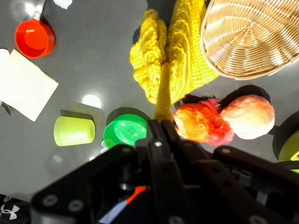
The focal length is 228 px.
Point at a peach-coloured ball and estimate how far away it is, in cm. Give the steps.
Pixel: (249, 116)
Opposite edges: (236, 98), (265, 134)
Apparent size = √((265 − 236)² + (134 − 98)²) = 46 px
Real size ≈ 8.1 cm
Distance from the camera = focal length × real size ÷ apparent size = 228 × 8.1 ÷ 46 = 40.1 cm
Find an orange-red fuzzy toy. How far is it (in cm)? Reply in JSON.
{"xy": [195, 122], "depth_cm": 43.5}
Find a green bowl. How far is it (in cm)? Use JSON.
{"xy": [123, 130], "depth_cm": 56.9}
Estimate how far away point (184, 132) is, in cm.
45.1
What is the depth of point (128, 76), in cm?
49.4
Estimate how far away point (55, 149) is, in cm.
69.1
